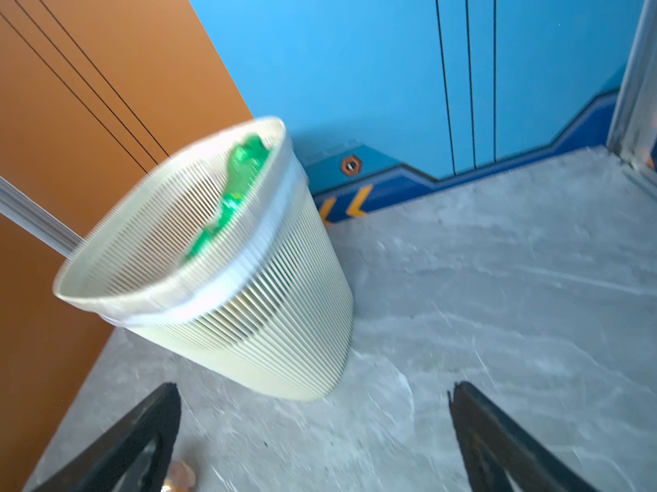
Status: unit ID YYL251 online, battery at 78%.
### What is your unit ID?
My unit ID is YYL251.

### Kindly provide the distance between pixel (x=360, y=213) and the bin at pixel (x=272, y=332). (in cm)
40.6 cm.

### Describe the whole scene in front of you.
A cream-coloured ribbed bin with a pale band around its rim stands on a grey marbled floor, with something shiny and green inside it. Behind it are orange and bright blue panels, the blue one with a dark blue border and yellow-orange chevrons. Two dark gripper fingers reach in from the bottom of the view, and a small shiny copper-coloured object is partly visible near the left one.

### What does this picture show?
It shows a cream ribbed bin holding a shiny green item, on a grey marbled floor in front of orange and blue panels, with your dark gripper fingers at the bottom.

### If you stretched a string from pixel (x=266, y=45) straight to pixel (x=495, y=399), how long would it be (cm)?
54.6 cm.

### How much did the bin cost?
I can't tell the bin's price from a photo.

